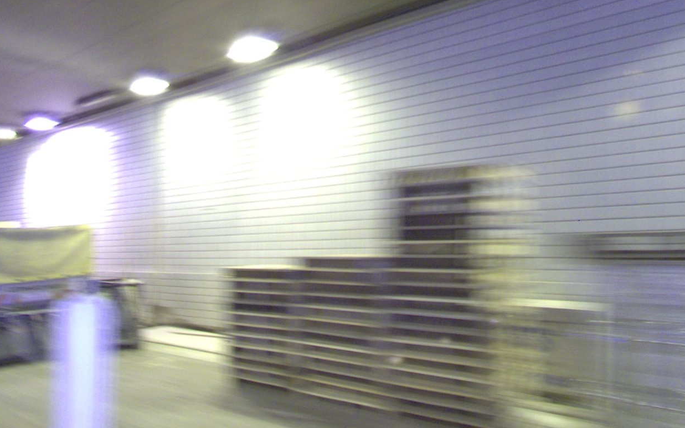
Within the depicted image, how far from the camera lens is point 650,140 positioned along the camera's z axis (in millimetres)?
5455

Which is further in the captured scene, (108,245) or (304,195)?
(108,245)

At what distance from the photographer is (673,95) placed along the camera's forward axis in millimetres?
5336

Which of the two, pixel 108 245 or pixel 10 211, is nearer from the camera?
pixel 108 245

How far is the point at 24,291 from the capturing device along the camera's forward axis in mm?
8603

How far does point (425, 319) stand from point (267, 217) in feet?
13.7

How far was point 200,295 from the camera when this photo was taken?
9.36 metres

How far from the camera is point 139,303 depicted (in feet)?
27.6

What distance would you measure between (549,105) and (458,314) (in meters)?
2.85

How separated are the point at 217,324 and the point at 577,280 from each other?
5.67 m

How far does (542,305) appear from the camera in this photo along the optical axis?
500 centimetres

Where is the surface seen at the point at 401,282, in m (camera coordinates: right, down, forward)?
(0.50, 0.57, 4.72)

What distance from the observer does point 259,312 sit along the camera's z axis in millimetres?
5873

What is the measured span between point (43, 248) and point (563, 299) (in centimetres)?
777

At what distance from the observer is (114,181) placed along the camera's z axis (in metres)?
11.2

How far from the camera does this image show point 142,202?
35.0 ft

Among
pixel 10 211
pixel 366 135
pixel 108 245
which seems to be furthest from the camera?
pixel 10 211

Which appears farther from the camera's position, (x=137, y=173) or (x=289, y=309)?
(x=137, y=173)

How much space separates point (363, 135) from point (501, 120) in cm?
190

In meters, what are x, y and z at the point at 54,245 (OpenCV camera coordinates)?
(-4.78, 0.51, 8.99)

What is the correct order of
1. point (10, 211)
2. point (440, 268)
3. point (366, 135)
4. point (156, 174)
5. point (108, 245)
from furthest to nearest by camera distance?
point (10, 211) > point (108, 245) > point (156, 174) > point (366, 135) > point (440, 268)

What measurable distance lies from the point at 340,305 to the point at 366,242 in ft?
7.11

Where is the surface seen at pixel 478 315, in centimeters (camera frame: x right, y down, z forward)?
(105, 77, 428)
